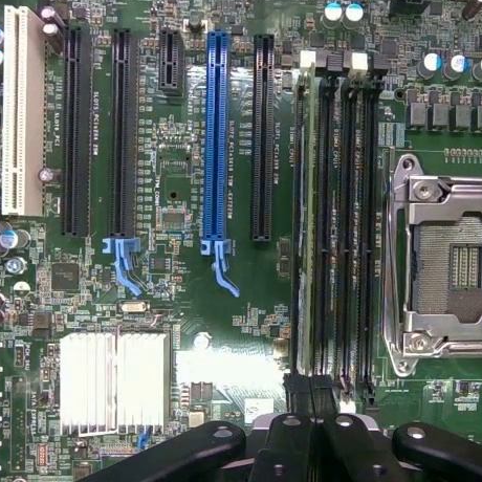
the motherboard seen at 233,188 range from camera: 0.188 metres
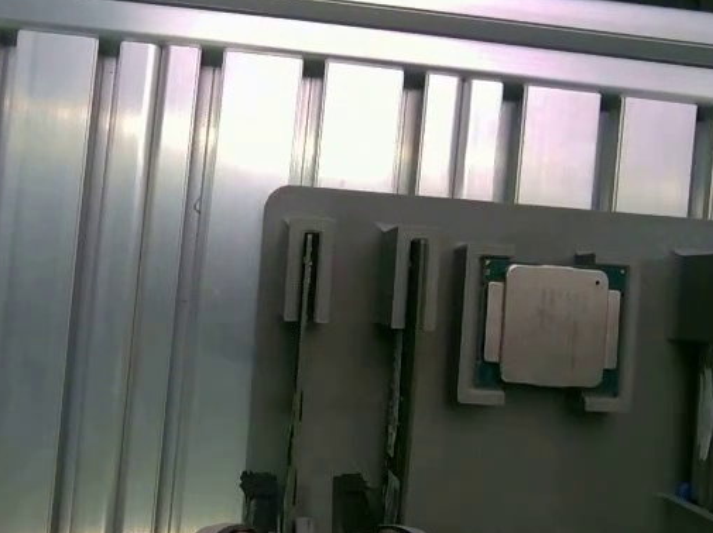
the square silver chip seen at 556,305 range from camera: 0.197 metres
